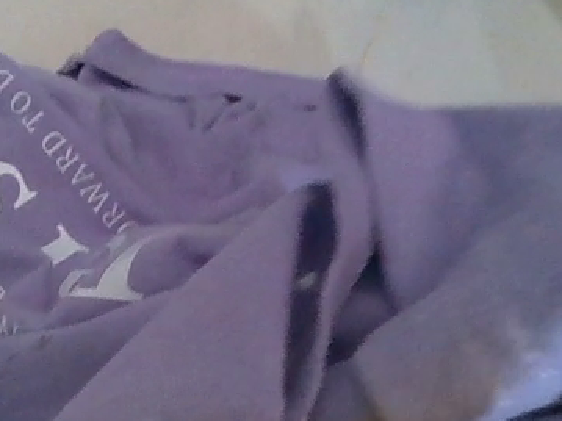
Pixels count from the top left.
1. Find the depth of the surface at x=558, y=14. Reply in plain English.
The surface at x=558, y=14 appears at a camera distance of 0.606 m.
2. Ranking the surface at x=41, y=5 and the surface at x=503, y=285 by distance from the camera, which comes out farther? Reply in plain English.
Ranking the surface at x=41, y=5 and the surface at x=503, y=285 by depth, the farther comes out as the surface at x=41, y=5.
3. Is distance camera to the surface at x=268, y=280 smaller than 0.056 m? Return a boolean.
False
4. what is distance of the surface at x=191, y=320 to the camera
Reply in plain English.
The image puts the surface at x=191, y=320 at a depth of 0.109 m.
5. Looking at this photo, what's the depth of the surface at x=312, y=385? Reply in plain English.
From the lens, the surface at x=312, y=385 is about 0.096 m away.
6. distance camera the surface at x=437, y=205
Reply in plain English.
The camera depth at the surface at x=437, y=205 is 0.109 m.
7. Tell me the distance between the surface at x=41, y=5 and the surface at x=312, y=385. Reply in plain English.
distance from the surface at x=41, y=5 to the surface at x=312, y=385 is roughly 0.320 m
